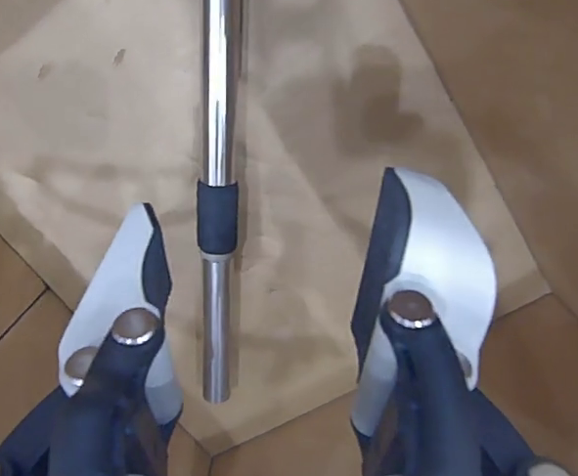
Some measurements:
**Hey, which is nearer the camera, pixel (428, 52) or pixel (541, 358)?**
Pixel (428, 52)

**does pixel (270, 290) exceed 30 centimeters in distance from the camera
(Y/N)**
N

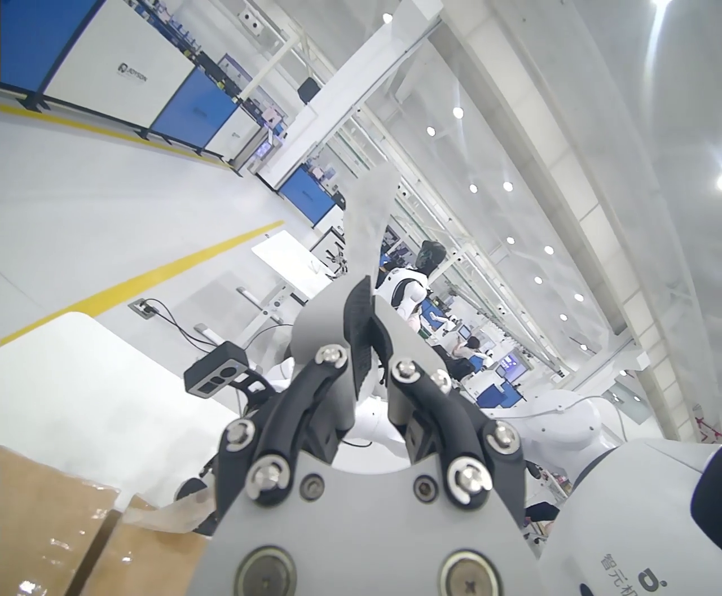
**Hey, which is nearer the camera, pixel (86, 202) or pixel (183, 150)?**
Pixel (86, 202)

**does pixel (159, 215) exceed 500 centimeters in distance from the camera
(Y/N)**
N

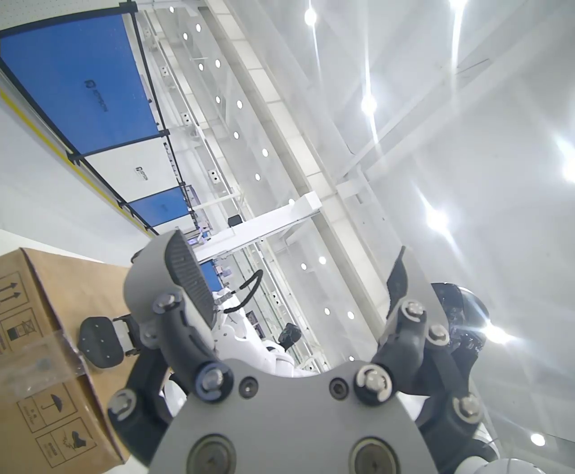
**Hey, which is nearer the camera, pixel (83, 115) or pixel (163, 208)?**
Pixel (83, 115)

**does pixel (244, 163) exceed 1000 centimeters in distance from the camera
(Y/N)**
N

